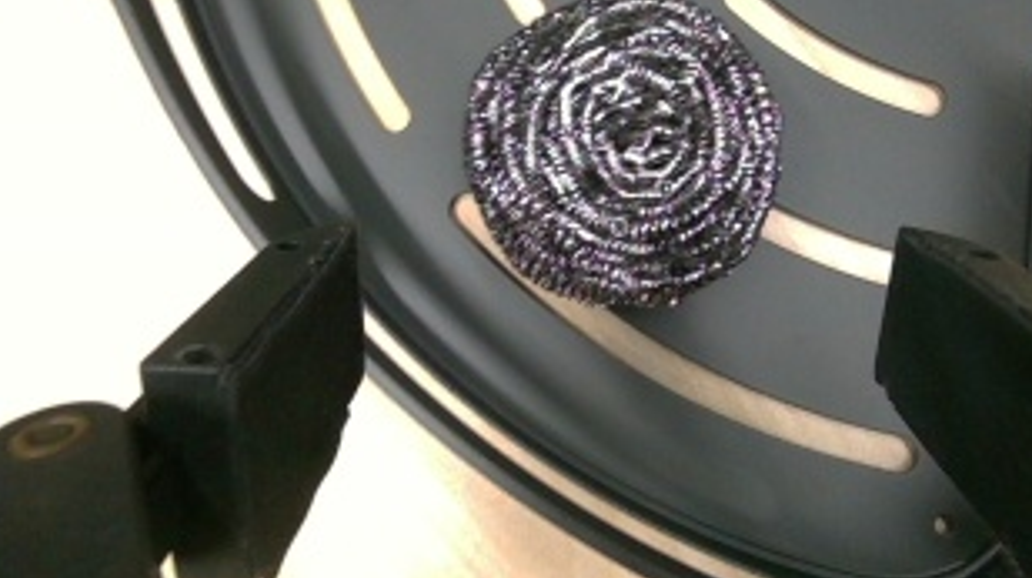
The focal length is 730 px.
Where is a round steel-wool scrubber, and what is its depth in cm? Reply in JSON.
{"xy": [622, 145], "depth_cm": 13.1}
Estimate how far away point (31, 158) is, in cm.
17.5
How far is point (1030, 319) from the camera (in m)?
0.072
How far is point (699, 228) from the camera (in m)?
0.133
